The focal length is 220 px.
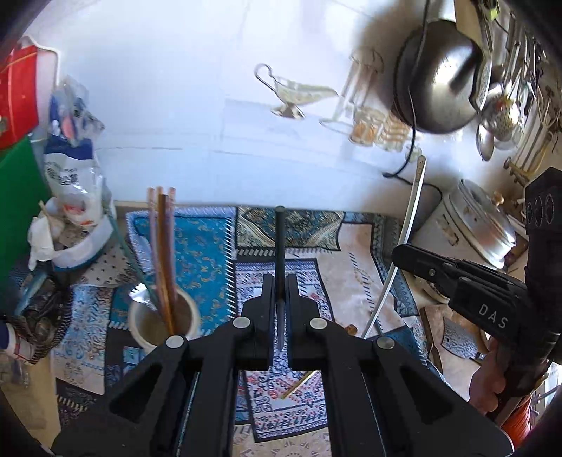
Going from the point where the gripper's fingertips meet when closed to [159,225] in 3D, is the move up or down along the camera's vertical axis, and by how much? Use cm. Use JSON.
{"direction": "up", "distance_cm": 3.5}

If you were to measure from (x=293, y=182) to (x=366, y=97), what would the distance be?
21.3cm

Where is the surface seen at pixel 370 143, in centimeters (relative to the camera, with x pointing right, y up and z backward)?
(17.0, 15.8, -36.5)

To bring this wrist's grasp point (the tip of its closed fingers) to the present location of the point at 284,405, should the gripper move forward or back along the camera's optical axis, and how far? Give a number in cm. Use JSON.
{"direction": "forward", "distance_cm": 11.3}

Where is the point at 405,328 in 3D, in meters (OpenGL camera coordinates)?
(0.264, -0.218, -0.370)

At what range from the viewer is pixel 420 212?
1.709 feet

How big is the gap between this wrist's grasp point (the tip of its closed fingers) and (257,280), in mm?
272

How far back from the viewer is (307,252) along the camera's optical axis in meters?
0.461

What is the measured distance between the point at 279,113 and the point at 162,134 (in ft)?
0.648

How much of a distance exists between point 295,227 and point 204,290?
0.239m

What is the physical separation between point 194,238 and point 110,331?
10.00 inches

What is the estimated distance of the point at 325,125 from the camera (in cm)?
33.3

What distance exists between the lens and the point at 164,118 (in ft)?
0.916

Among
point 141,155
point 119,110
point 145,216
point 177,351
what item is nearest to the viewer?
point 177,351

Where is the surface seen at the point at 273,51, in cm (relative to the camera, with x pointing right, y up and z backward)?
(-1.2, 24.9, -23.3)

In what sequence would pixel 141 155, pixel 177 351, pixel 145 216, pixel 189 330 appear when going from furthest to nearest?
pixel 145 216 → pixel 141 155 → pixel 189 330 → pixel 177 351

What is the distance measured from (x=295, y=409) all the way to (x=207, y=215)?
38.8 cm

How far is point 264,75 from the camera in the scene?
0.854ft

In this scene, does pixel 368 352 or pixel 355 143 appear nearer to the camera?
pixel 368 352

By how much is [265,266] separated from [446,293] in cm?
34.9

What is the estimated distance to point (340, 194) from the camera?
0.452 meters

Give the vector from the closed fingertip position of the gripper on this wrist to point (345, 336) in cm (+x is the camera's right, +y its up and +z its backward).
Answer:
(2.4, -0.6, 6.1)

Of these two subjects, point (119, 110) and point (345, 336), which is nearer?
point (345, 336)

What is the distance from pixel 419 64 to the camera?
194 millimetres

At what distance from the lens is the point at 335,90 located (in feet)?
0.941

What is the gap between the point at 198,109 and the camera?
0.926 feet

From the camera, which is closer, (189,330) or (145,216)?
(189,330)
